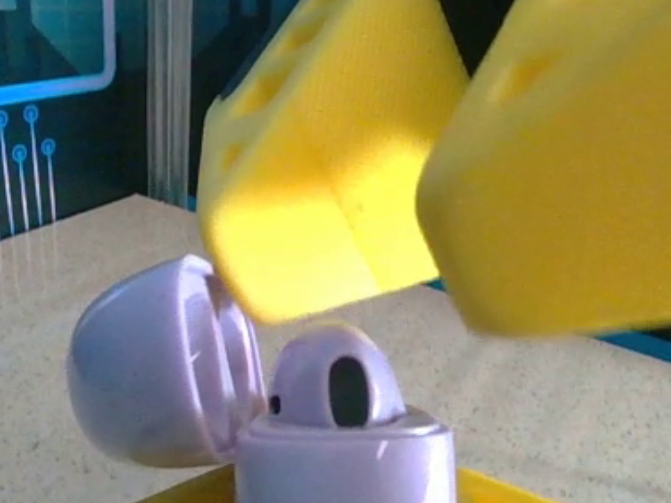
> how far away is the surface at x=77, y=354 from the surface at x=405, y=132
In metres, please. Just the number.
0.055
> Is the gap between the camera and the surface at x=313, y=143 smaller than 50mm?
no
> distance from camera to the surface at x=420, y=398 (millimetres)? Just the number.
539
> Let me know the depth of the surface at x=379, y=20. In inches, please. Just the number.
3.8
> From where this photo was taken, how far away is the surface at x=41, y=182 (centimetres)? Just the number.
75.9
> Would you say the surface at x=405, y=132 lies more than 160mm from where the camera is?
no
